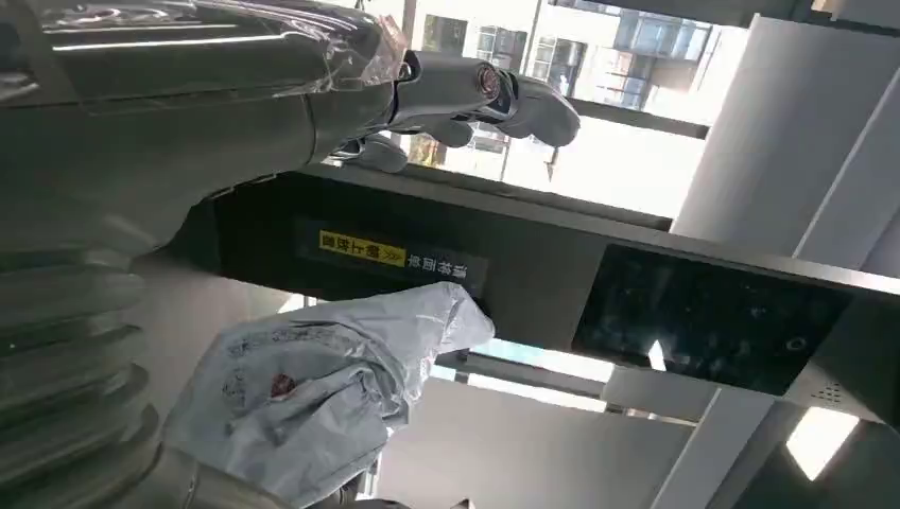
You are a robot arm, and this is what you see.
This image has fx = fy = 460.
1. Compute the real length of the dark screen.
22.6 centimeters.
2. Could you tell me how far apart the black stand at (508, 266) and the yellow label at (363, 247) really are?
15.4 centimeters.
